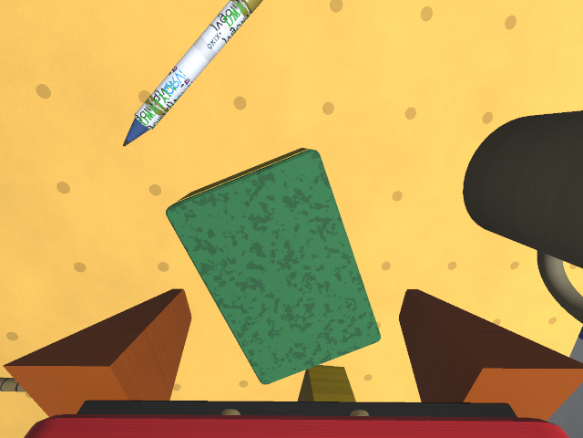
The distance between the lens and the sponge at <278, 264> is 4 inches.
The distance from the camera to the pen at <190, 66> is 4 inches.
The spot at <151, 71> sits 4 inches from the camera.
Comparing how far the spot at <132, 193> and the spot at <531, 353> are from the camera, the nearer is the spot at <531, 353>.
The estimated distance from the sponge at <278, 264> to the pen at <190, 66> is 4 inches.
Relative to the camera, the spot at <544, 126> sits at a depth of 4 inches.
